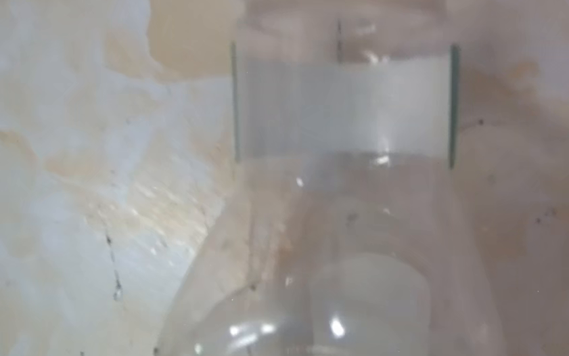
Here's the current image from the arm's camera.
(1) which is nearer, the point at x=139, y=174 or the point at x=475, y=122
Solution: point at x=475, y=122
(2) whether the point at x=30, y=202 is farther from the viewer than the point at x=517, y=186
Solution: Yep
(3) Straight-line distance, the point at x=442, y=206 to the point at x=30, y=202 (cm)?
Solution: 11.2
